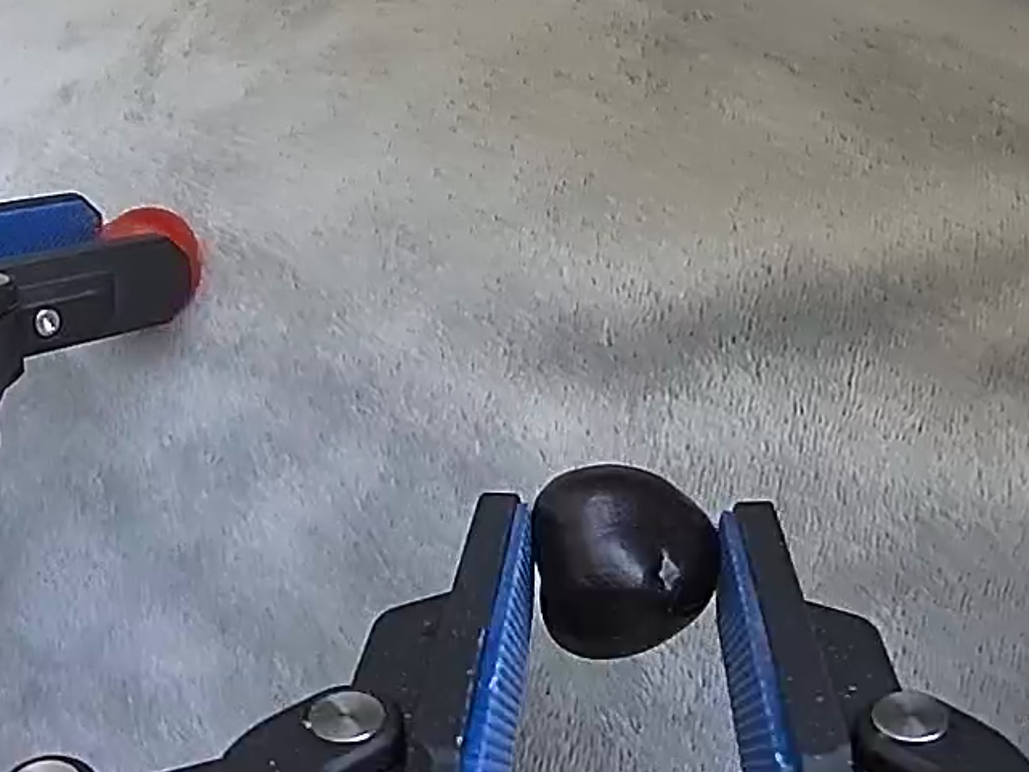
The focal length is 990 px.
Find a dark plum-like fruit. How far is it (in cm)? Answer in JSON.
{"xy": [620, 583], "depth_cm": 11.3}
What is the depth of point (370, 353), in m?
0.194
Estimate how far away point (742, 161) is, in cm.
19.2
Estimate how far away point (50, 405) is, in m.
0.207
